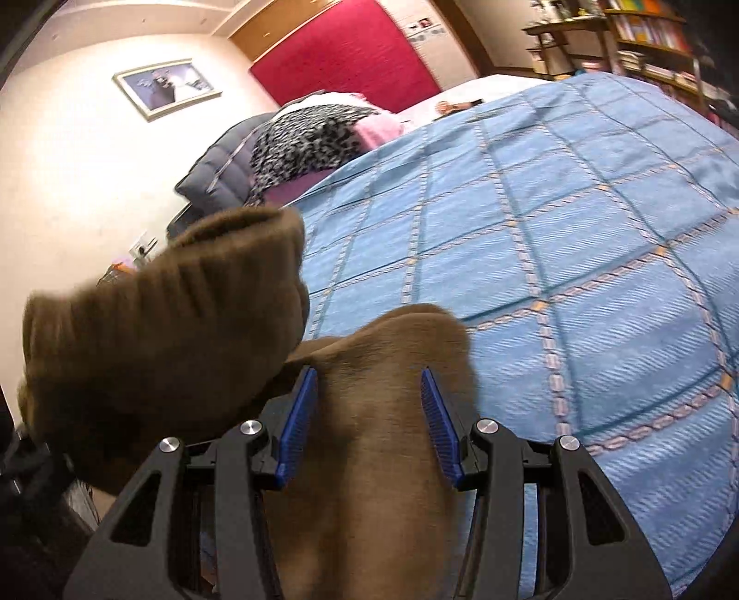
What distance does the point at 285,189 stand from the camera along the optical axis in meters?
1.091

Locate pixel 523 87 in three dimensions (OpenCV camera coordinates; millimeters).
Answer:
(915, -1252, 1097)

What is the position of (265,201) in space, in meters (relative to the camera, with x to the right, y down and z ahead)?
(-0.432, -0.442, 1.130)

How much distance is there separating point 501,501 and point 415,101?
353.6 centimetres

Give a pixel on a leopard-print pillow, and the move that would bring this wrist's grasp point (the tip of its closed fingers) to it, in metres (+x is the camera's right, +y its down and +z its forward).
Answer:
[305, 139], offset (-0.242, -0.695, 0.864)

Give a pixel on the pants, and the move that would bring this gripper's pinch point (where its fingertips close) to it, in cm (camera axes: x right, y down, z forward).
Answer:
(370, 462), offset (0.1, 3.4, -1.7)

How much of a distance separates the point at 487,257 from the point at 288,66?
3.718 metres

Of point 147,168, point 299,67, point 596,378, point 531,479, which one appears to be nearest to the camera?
point 531,479

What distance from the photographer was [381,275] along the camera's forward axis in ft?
1.152

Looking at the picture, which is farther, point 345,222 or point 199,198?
point 199,198

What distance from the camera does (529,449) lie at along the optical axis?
0.222 ft

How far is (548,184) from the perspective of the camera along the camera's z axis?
0.272m

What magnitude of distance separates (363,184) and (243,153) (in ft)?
5.128

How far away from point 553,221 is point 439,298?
0.148 meters

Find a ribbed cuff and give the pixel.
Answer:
(162, 323)

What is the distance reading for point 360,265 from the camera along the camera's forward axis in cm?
39.9

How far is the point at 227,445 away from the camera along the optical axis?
0.065m

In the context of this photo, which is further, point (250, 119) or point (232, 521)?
point (250, 119)

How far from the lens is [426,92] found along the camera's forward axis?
8.331 ft

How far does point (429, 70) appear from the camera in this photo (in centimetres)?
238.4
